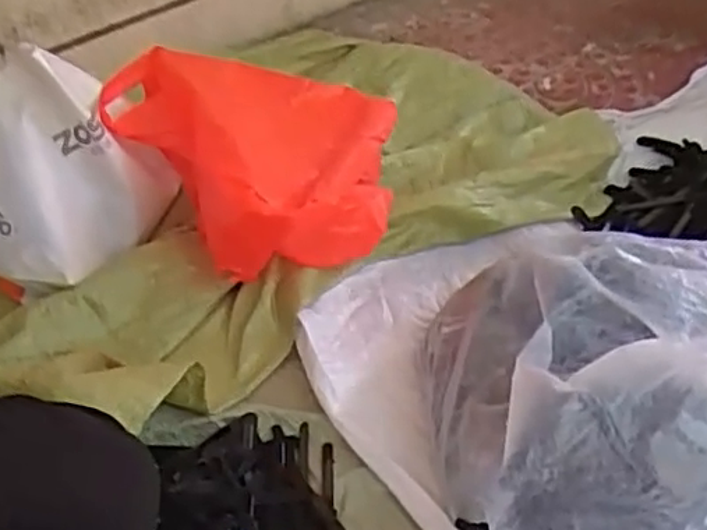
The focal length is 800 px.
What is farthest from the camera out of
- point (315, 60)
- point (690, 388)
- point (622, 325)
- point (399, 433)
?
point (315, 60)

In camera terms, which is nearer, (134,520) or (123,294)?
(134,520)

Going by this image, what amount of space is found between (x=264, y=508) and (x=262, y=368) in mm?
177

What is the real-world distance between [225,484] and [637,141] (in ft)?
2.20

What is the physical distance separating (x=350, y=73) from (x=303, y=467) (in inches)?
22.34

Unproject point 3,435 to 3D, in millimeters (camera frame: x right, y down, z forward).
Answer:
(-179, 87, 399)

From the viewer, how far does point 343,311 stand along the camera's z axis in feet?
2.95

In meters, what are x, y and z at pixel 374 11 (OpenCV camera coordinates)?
(0.031, -0.383, 1.211)

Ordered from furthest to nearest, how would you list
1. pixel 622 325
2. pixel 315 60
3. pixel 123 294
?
pixel 315 60
pixel 123 294
pixel 622 325

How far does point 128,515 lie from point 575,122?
2.684 feet

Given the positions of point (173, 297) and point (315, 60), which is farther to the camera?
point (315, 60)

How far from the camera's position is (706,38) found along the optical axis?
1.27 m

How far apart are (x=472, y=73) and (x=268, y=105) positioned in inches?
13.24

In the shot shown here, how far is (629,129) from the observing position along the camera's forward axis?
3.447 ft

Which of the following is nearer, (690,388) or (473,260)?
(690,388)

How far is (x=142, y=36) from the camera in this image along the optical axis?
1061 mm

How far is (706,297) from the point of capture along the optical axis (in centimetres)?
70.0

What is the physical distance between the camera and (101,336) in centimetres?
88.7

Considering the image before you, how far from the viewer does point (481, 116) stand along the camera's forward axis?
1.07 metres

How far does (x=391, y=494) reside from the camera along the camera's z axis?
0.76m

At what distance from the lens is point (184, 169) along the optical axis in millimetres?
945

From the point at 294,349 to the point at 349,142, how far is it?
0.785 ft

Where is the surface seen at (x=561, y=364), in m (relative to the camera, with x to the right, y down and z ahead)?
(0.182, 0.088, 0.714)
